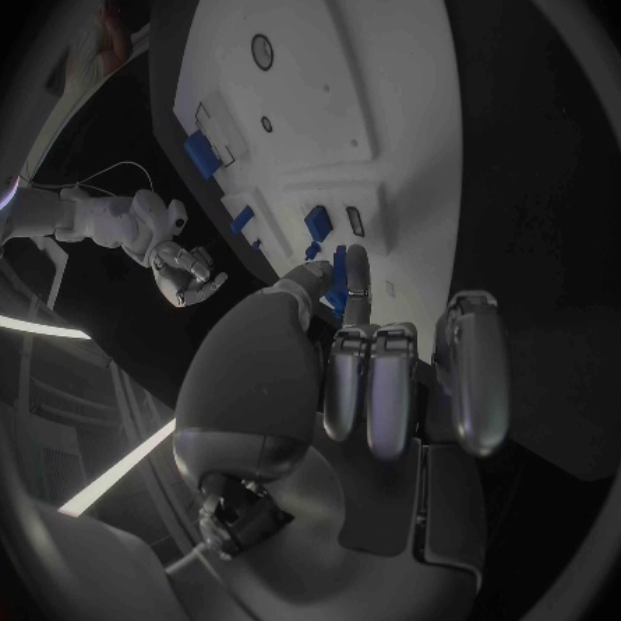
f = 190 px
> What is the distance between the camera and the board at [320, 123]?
About 3.8 in
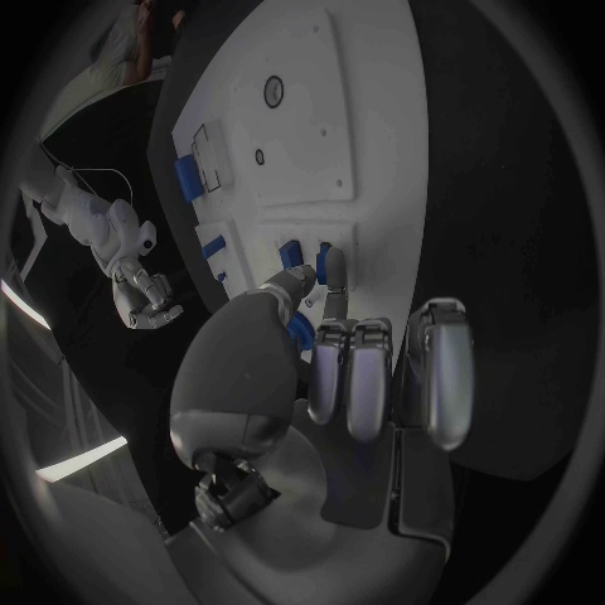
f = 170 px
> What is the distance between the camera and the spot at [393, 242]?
About 4.5 in
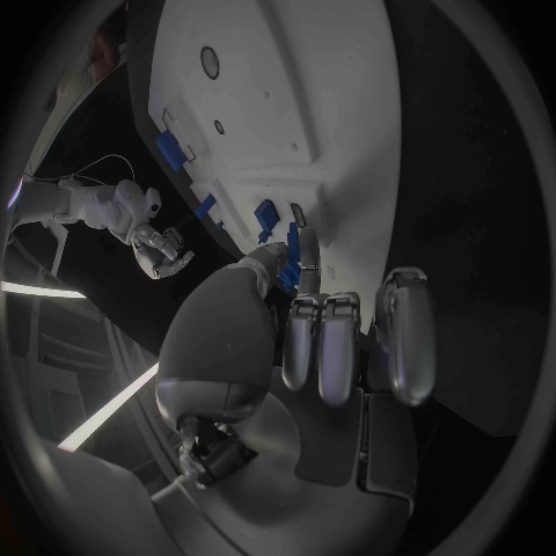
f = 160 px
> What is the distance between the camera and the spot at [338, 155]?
About 3.1 in
